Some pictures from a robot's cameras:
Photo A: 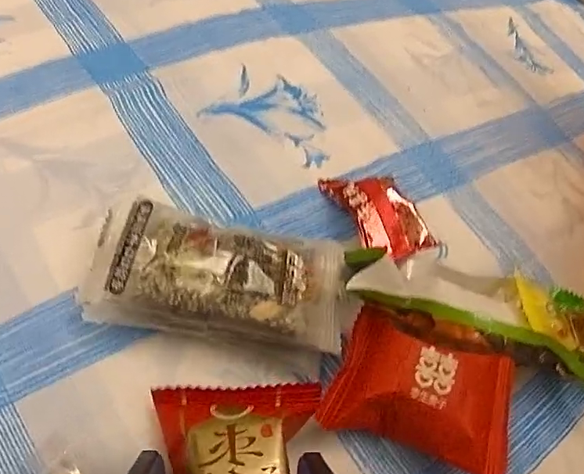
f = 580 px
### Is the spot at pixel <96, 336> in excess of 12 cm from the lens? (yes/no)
yes

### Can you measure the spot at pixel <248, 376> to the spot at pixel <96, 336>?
Around 5.3 cm, point to point.

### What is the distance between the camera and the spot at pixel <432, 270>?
Around 21.4 cm.

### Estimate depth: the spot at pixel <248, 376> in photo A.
That's 19.0 cm.

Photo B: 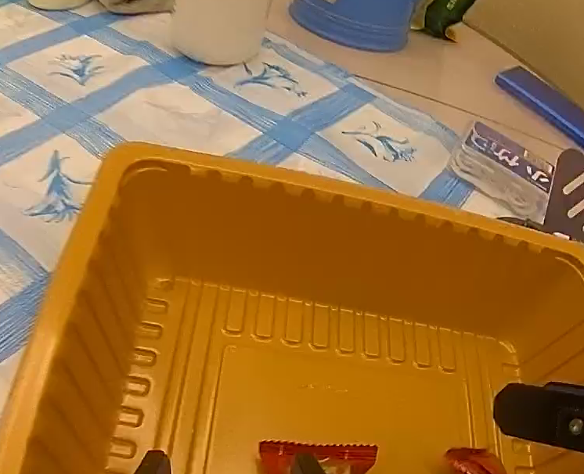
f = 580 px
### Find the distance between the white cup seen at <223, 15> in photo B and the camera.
Around 44.8 cm.

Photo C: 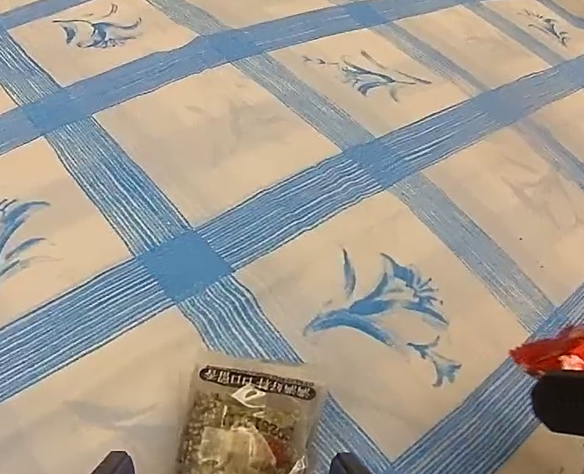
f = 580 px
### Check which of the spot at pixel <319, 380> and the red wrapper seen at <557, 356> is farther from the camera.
the spot at pixel <319, 380>

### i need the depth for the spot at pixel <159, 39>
32.3 cm or so.

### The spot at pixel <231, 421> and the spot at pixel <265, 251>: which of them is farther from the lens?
I'd go with the spot at pixel <265, 251>.

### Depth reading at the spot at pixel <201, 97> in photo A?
Somewhere near 26.1 cm.

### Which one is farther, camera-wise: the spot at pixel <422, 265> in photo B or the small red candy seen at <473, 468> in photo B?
That's the spot at pixel <422, 265> in photo B.

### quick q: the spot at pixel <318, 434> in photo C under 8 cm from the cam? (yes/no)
no

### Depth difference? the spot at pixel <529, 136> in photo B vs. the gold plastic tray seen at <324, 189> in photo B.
Around 25.8 cm deeper.

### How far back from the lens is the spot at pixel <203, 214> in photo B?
29.0 cm from the camera.

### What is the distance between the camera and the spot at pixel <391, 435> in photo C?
18.8 cm.

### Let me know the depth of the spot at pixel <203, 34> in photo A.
Around 28.9 cm.

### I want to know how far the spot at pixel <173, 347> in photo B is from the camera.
Approximately 27.8 cm.

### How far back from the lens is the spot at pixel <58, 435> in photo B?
The depth is 18.7 cm.

